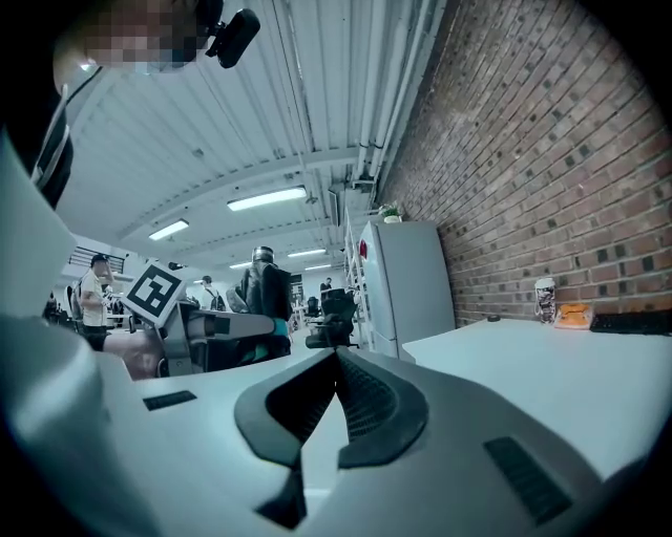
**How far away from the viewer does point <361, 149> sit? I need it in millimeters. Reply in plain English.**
The depth of point <361, 149> is 1443 millimeters.

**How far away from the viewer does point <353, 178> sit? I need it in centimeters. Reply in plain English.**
From the lens, point <353, 178> is about 206.4 centimeters away.

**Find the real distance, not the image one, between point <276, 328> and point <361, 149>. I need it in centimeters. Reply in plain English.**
The straight-line distance between point <276, 328> and point <361, 149> is 187.9 centimeters.

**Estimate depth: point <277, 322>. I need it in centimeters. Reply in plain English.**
The z-distance from the camera to point <277, 322> is 21.6 centimeters.

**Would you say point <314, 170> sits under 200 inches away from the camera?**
yes

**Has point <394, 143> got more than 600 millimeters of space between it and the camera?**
yes

